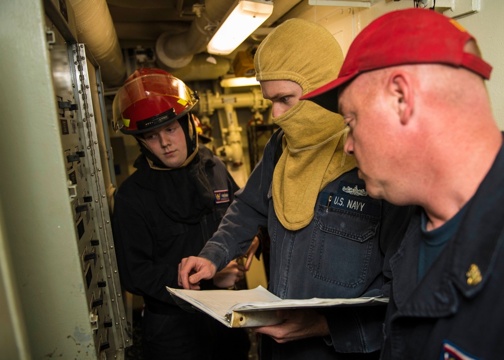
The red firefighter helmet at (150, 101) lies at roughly 58 inches from the camera.
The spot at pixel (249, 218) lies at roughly 53 inches from the camera.
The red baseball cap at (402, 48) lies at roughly 28 inches from the camera.
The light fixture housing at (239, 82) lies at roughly 108 inches from the camera.
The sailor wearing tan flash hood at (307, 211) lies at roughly 42 inches from the camera.
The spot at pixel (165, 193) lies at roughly 60 inches from the camera.
